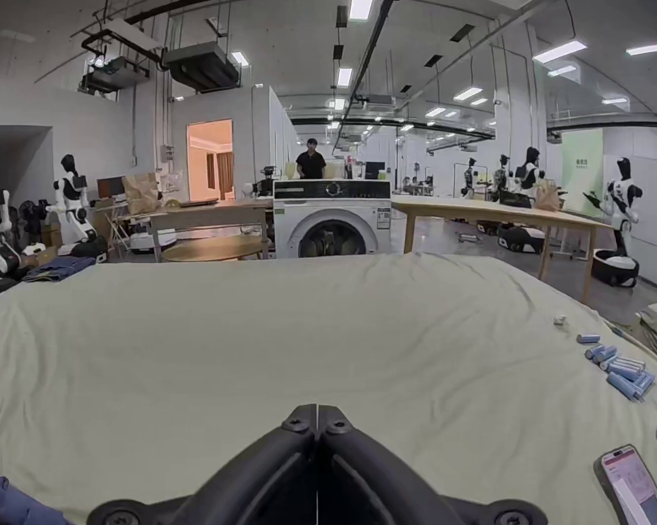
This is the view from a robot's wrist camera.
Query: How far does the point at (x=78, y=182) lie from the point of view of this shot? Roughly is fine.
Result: approx. 9 feet
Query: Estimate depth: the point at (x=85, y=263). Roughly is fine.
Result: approx. 3 feet
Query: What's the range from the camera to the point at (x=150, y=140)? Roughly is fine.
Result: approx. 16 feet
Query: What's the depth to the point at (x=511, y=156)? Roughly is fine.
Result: approx. 17 feet
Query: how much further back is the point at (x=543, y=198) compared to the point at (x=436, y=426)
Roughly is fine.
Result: approx. 5 feet
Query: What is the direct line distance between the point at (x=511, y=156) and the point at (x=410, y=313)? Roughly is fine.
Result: approx. 21 feet
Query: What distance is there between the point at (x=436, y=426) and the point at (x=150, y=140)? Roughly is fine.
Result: approx. 22 feet
